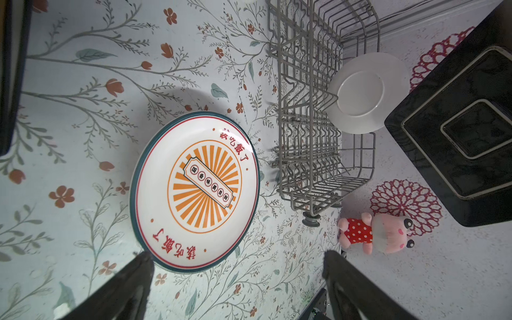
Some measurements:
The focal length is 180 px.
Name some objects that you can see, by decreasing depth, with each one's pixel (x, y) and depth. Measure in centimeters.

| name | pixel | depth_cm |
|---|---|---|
| red lace doily | [395, 197] | 57.5 |
| pink pig figurine | [388, 233] | 53.2 |
| red lace doily | [428, 61] | 50.9 |
| gray metal dish rack | [319, 165] | 46.9 |
| white plate | [368, 87] | 39.6 |
| white plate with orange pattern | [194, 197] | 21.4 |

